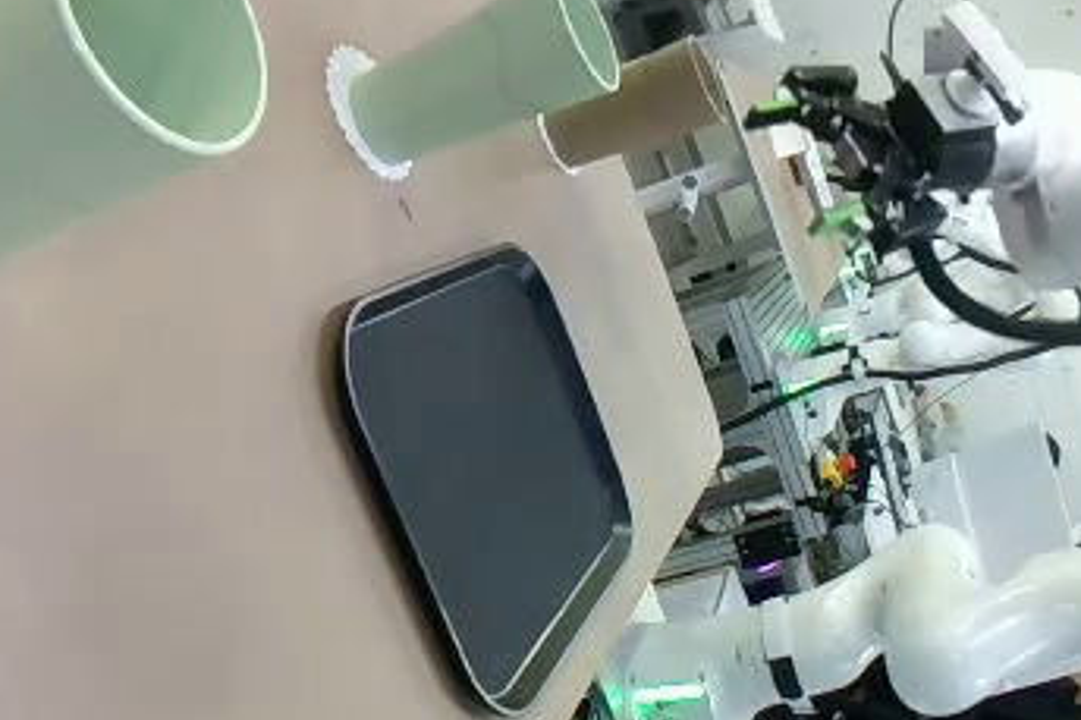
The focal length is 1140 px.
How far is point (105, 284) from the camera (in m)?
0.456
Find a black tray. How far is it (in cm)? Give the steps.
Pixel: (469, 410)
Edge pixels: (418, 280), (564, 645)
Size in pixels = sqrt((564 - 418)^2 + (645 - 280)^2) = 393 px
Real size ≈ 27.2 cm
Depth = focal length * real size / size in pixels = 1140 * 27.2 / 393 = 78.9 cm
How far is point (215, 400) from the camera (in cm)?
50.9
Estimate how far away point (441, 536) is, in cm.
67.6
